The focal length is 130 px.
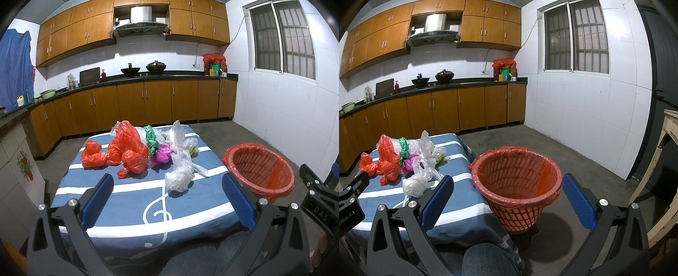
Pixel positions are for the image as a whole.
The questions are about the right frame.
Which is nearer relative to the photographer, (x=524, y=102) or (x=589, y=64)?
(x=589, y=64)

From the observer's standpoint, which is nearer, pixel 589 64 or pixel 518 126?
pixel 589 64

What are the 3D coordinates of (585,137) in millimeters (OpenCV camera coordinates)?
(927, -13, 1376)

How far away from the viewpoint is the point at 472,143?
1.704 meters

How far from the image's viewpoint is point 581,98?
132.8 cm

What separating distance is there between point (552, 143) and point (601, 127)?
29.28 inches

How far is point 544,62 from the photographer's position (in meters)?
1.793

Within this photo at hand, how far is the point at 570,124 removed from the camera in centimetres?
153.9

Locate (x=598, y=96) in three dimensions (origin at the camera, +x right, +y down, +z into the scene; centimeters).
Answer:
(98.3, -45.3, 111.3)

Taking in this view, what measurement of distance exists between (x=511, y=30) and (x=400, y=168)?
2.585 meters

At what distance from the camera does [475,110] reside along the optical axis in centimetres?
190.4

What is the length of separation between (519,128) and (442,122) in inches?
50.18

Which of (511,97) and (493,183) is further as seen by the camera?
(511,97)

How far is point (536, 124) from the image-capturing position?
2159 mm

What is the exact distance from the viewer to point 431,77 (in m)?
1.810

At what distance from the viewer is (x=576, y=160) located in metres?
1.341

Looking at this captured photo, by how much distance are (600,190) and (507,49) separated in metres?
2.704

